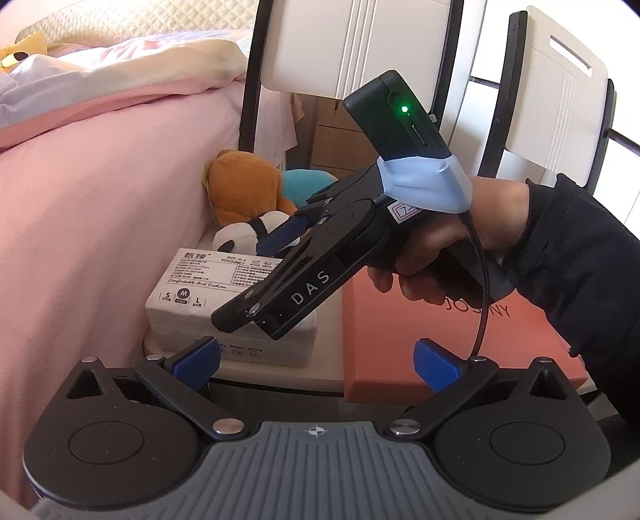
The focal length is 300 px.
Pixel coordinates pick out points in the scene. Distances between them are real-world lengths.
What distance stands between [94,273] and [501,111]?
61.0cm

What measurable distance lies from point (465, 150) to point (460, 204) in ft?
4.148

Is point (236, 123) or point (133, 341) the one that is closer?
point (133, 341)

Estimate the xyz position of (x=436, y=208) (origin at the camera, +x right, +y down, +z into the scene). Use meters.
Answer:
(0.064, -0.032, 0.148)

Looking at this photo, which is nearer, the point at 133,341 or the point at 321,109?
the point at 133,341

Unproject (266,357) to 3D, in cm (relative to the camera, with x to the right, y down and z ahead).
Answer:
(-4.0, 7.2, 23.0)

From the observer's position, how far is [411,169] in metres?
0.145

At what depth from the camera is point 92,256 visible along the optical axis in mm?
155

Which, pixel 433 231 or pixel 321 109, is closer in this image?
pixel 433 231

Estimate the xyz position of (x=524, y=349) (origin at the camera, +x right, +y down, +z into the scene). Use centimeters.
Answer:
(22.4, 8.8, 25.7)

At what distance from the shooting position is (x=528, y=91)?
1.235ft

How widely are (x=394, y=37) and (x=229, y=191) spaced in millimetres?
364

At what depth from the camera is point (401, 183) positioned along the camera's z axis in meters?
0.152

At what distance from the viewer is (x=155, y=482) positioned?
3.8 cm

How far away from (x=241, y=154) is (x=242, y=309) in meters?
0.275

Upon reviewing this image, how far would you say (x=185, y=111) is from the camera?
0.316m

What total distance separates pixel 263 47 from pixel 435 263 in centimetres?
42.9

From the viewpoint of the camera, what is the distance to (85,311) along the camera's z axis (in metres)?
0.144

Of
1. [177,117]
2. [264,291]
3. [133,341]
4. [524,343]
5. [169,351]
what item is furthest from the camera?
[177,117]

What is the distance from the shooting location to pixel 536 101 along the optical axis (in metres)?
0.384

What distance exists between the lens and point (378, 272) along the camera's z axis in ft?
0.622

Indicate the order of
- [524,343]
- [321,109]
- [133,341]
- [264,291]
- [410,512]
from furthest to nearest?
[321,109]
[524,343]
[133,341]
[264,291]
[410,512]

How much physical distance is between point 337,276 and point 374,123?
8.3 centimetres
